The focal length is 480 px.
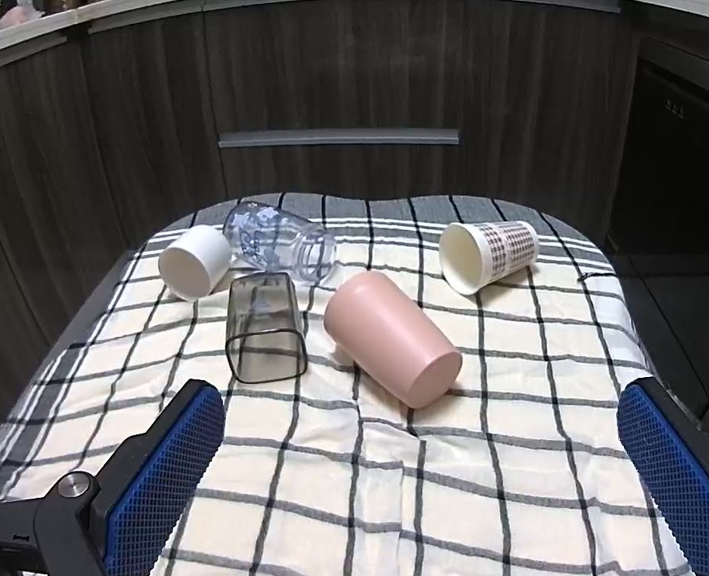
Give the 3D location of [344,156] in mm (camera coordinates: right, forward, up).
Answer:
(-29, 1105, 311)

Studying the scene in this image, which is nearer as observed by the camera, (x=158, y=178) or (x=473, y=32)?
(x=473, y=32)

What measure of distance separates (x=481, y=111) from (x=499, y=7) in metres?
0.247

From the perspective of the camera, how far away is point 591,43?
0.856m

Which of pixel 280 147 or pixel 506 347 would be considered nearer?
pixel 506 347

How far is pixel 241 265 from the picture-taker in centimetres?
55.3

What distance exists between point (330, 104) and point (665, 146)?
735 millimetres

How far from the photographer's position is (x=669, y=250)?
778mm

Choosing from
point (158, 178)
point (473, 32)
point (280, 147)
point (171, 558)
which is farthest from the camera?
point (158, 178)

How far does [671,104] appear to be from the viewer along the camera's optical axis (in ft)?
2.345

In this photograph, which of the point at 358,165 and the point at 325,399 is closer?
the point at 325,399

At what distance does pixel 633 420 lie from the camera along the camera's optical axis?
94mm

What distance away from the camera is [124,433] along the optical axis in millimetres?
359

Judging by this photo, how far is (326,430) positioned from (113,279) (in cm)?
117.3

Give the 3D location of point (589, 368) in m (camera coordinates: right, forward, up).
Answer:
(0.206, 0.385, -0.076)

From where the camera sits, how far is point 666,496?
0.247 ft

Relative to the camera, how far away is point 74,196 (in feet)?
3.552

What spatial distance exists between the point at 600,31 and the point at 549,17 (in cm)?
12.2

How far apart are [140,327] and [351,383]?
23.9cm

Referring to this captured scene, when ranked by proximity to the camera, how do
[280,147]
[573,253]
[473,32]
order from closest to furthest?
[573,253] < [473,32] < [280,147]

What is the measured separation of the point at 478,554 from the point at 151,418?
0.278 m

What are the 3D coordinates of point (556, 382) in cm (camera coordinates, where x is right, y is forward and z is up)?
(17.0, 37.7, -8.4)

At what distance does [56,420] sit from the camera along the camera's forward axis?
36.9 cm
